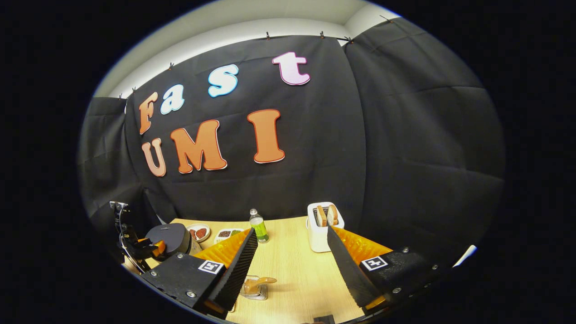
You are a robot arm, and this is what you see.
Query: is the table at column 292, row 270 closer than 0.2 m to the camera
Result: no
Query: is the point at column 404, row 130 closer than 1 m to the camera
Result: yes
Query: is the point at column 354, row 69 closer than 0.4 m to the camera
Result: no
